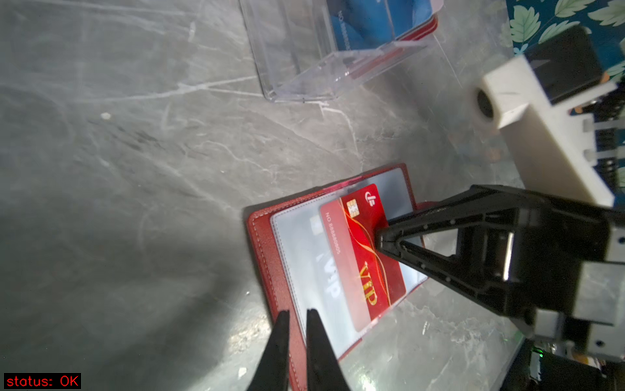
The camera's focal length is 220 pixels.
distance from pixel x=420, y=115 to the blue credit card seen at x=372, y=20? 14.5 centimeters
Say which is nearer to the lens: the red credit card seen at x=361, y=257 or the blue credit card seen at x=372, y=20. the blue credit card
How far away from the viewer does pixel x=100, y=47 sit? 10.2 centimeters
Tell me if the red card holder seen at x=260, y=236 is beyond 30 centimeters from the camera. no
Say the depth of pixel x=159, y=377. 10.0 centimeters
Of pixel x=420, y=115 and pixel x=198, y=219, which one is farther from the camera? pixel x=420, y=115
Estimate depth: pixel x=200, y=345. 11.0 centimeters
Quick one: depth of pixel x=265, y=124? 14.2 centimeters
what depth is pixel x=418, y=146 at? 23.8 centimeters
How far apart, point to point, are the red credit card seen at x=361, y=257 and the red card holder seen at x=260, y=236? 8.3 centimeters
